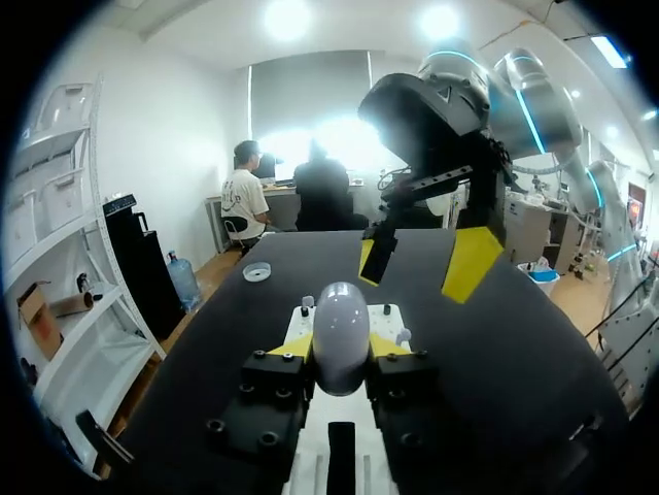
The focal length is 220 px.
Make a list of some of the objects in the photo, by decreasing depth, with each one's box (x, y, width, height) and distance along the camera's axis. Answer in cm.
computer monitor: [275, 163, 25, 20]; 240.3 cm
computer monitor: [253, 153, 28, 26]; 231.1 cm
office chair: [222, 217, 26, 33]; 153.9 cm
blue water bottle: [167, 251, 34, 61]; 132.7 cm

